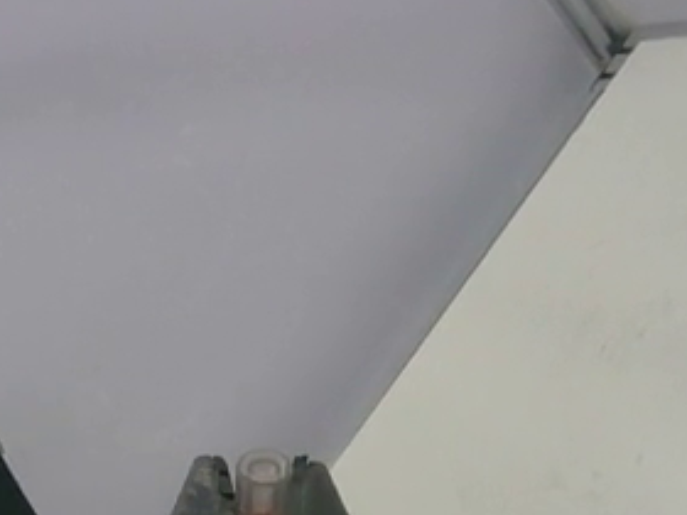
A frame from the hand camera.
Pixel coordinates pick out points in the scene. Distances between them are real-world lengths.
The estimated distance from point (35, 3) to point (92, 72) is 2.3 in.
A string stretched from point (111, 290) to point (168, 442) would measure 5.3 in.
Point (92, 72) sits 27.2 in from the camera.
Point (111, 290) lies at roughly 28.2 in from the camera.
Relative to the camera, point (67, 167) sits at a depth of 27.1 in.
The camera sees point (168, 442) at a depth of 29.7 in.
